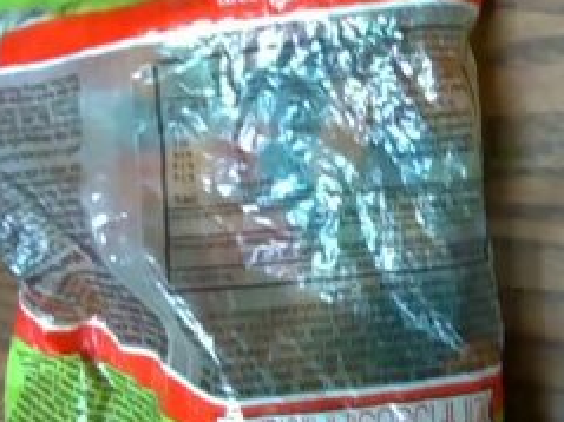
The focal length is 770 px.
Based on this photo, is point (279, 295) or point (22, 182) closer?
point (279, 295)

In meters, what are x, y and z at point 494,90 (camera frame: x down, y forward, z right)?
(-0.023, 0.141, 0.040)

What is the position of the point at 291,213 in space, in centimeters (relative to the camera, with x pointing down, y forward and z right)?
(0.0, 13.3, 0.2)

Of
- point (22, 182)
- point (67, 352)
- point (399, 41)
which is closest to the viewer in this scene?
point (399, 41)

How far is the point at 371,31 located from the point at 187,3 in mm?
34

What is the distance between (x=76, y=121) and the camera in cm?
14.7

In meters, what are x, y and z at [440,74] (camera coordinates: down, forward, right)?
(-0.023, 0.127, 0.027)

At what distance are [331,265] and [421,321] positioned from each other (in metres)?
0.018

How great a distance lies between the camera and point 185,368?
0.143m

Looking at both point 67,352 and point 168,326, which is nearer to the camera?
point 168,326

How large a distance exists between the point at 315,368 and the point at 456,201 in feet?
0.125

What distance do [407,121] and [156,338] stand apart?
65mm

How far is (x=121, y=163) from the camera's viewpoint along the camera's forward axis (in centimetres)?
14.2

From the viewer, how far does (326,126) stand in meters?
0.131

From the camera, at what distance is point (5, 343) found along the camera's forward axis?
0.276 meters

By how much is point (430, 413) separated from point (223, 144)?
0.195 ft

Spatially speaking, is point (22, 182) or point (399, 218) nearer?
point (399, 218)

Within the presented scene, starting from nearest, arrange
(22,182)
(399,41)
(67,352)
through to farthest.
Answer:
(399,41)
(22,182)
(67,352)

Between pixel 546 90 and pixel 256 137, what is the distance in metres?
0.053

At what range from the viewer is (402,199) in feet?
0.426

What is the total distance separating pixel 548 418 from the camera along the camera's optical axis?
14.6 cm

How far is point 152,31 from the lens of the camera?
141 millimetres

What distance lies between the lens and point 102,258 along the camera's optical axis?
147mm
